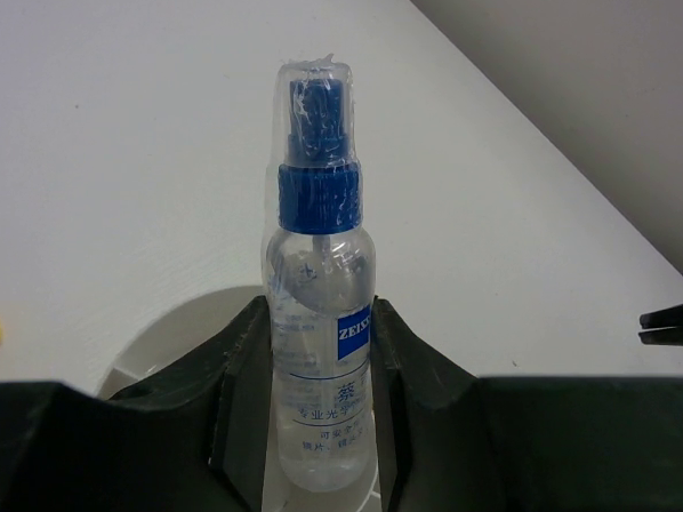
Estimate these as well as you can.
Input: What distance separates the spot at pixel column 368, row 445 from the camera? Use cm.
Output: Roughly 15.6 cm.
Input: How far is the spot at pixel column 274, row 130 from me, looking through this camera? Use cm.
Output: Roughly 39.5 cm.
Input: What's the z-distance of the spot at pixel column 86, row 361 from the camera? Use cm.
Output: It's about 24.5 cm away.
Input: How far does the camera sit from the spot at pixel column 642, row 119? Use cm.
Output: 61.0 cm.
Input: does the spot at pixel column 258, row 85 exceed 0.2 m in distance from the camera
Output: yes
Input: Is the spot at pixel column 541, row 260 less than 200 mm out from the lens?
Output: no
